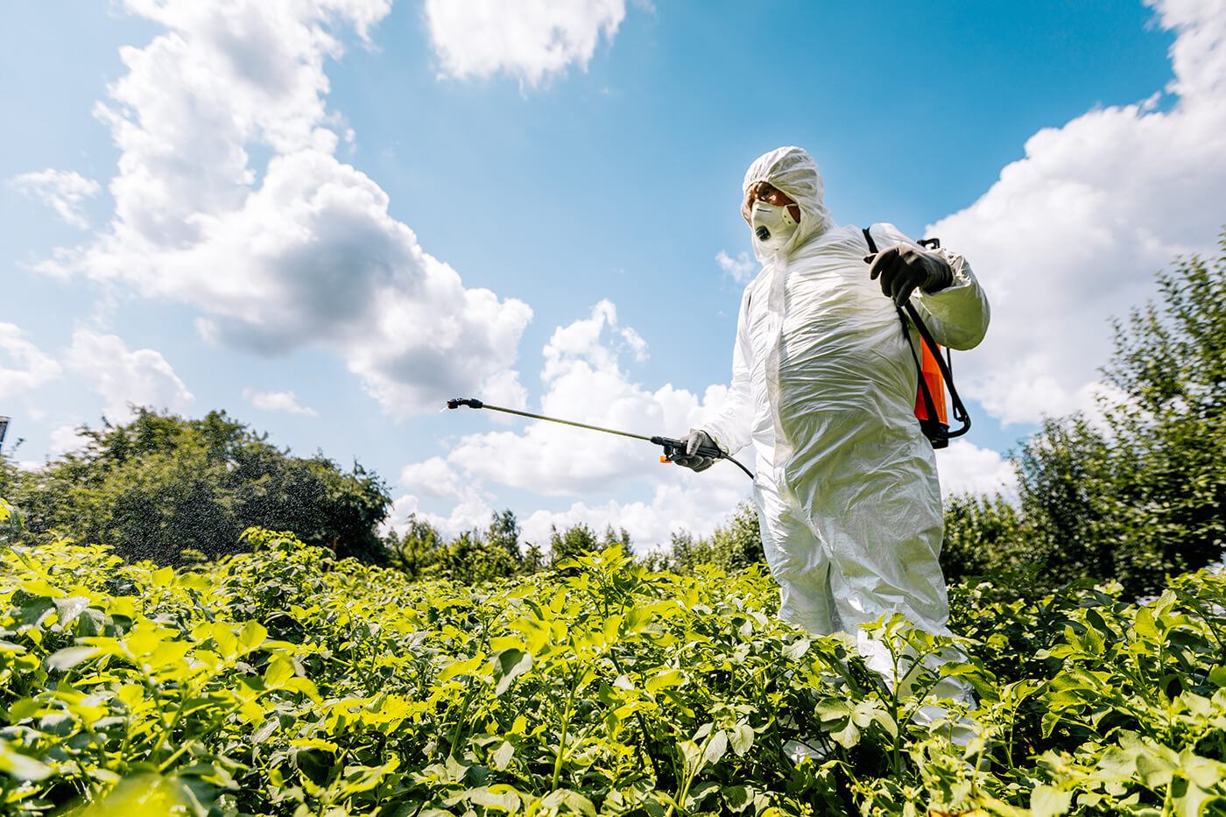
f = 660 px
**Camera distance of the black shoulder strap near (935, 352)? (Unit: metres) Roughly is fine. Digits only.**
1.7

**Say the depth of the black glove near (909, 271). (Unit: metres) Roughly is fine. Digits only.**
1.6

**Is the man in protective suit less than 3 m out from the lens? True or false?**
True

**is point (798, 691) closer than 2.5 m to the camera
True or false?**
True

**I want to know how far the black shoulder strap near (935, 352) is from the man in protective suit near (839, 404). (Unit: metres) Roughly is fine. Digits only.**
0.3

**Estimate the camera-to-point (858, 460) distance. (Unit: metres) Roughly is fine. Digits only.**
1.6

